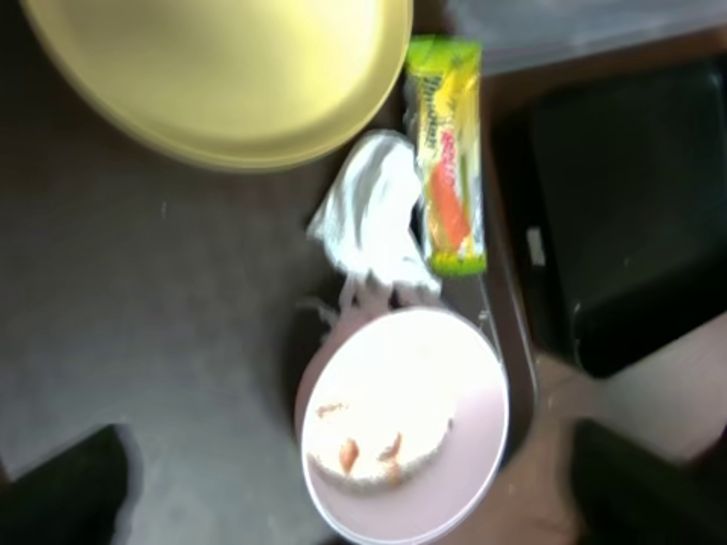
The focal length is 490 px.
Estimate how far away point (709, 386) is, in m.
0.43
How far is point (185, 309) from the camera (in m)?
0.24
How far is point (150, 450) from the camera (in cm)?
23.8
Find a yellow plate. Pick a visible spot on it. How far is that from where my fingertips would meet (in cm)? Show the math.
Where the fingertips would meet: at (338, 447), depth ≈ 9.5 cm
Yellow plate: at (240, 82), depth ≈ 24.9 cm
Forward = object depth - fingertip depth = 24.9 - 9.5 = 15.4 cm
Right of the fingertips ≈ -5.2 cm
Down from the fingertips ≈ -13.1 cm
Straight-line distance = √(forward² + right² + down²) = √(15.4² + (-5.2)² + (-13.1)²) = 20.9 cm
